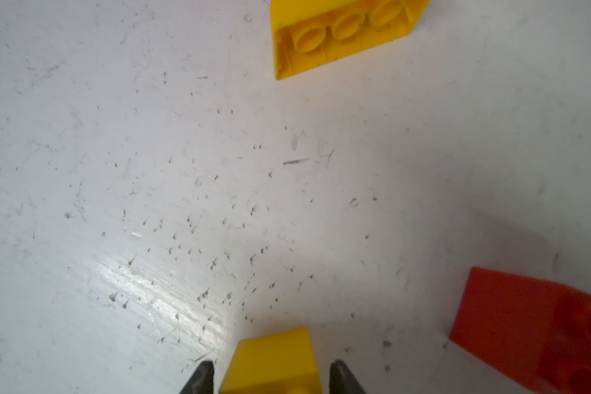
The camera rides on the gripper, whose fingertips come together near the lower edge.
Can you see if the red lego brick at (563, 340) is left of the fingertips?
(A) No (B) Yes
(A)

